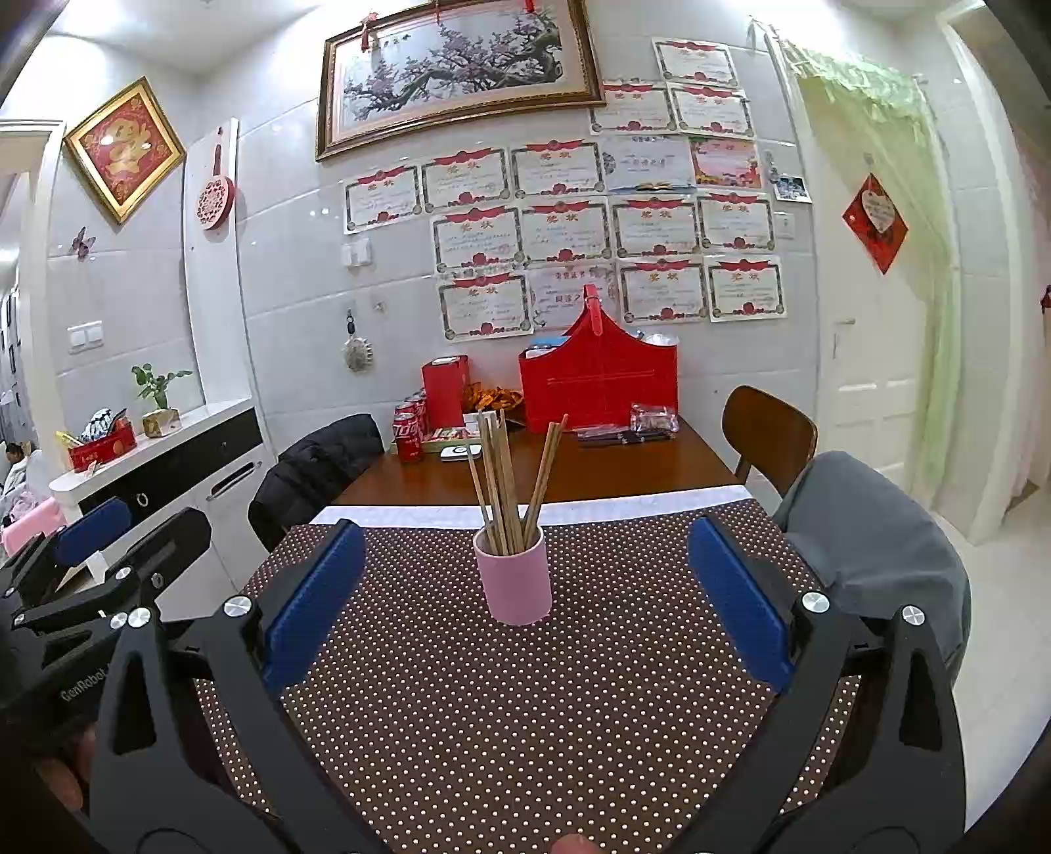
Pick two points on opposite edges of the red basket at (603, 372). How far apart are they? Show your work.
Physical size ≈ 40.6 cm
Edges: (519, 363), (676, 348)
Size in pixels = √((676 − 519)² + (363 − 348)²) = 158 px
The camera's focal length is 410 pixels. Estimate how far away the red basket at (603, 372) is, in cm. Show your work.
Distance = focal length × physical size ÷ size in pixels = 410 × 40.6 ÷ 158 = 105.4 cm
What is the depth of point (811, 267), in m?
1.06
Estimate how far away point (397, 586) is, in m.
0.51
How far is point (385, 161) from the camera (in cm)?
108.2
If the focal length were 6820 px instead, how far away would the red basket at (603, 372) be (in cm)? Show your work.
Distance = focal length × physical size ÷ size in pixels = 6820 × 40.6 ÷ 158 = 1752.5 cm
